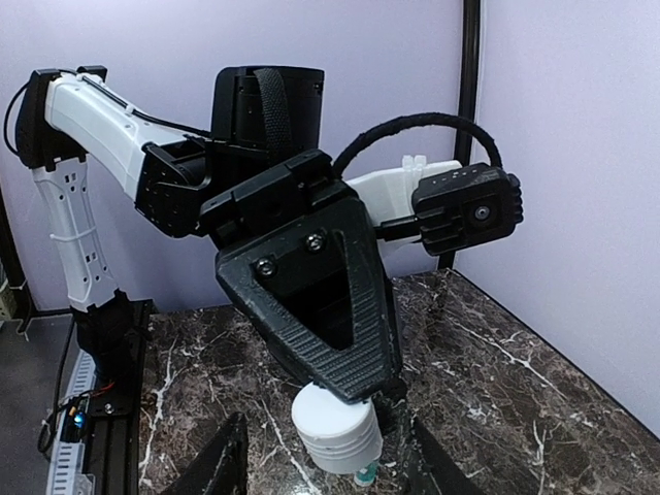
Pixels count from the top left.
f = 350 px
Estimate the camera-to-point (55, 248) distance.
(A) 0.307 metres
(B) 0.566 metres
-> (B) 0.566 metres
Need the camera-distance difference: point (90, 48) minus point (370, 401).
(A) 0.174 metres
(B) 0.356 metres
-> (B) 0.356 metres
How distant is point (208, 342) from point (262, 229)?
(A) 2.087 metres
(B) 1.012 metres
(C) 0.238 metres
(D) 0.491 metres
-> (D) 0.491 metres
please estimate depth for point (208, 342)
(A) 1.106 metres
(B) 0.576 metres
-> (B) 0.576 metres
